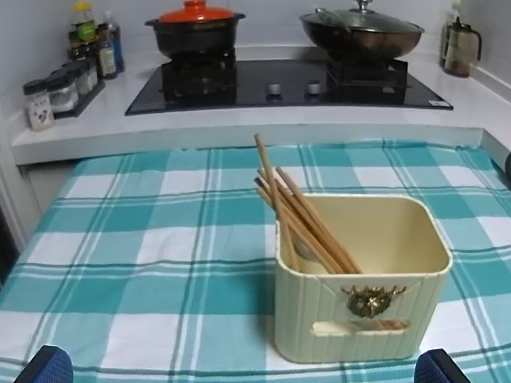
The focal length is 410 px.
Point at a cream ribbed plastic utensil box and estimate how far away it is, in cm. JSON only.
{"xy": [375, 314], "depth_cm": 35.1}
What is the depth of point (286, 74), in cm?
102.7
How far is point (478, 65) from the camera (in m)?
1.051
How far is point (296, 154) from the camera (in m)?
0.762
